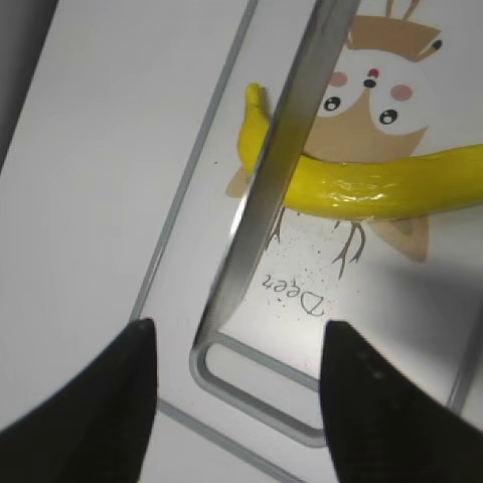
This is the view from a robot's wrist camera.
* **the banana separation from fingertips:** 21.0 cm
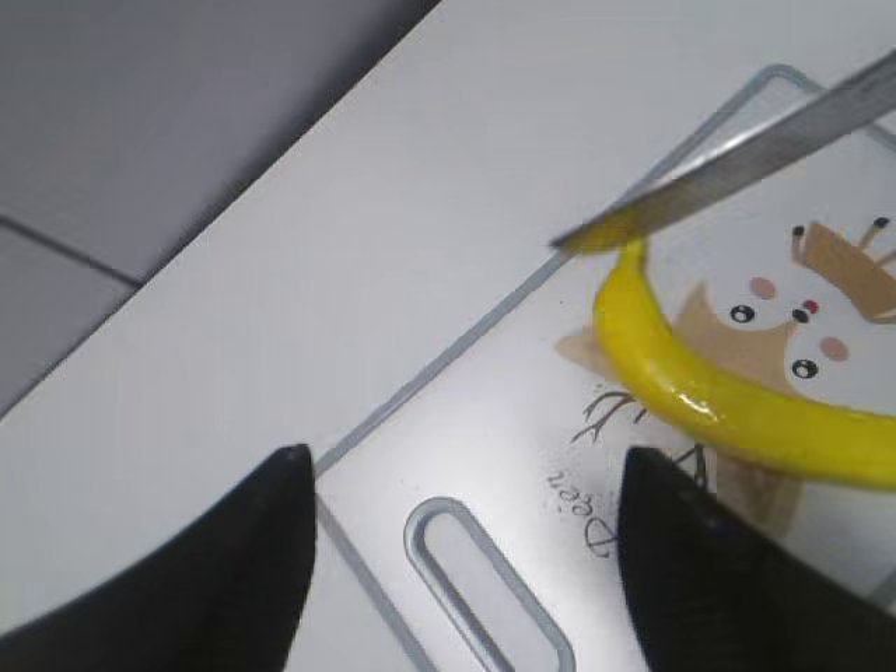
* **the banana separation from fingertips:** 23.8 cm
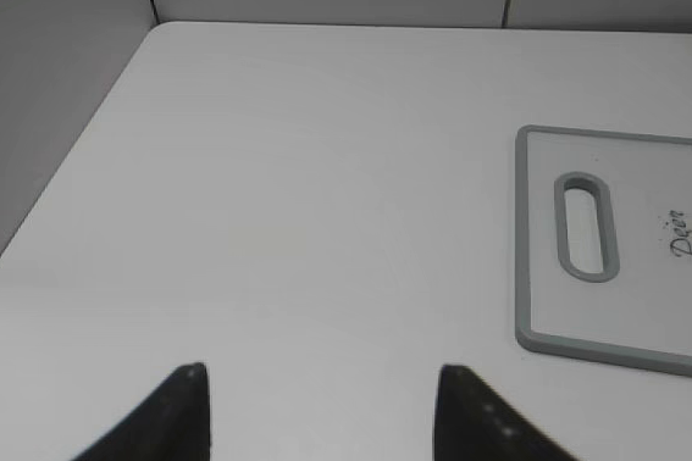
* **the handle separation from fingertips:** 43.5 cm
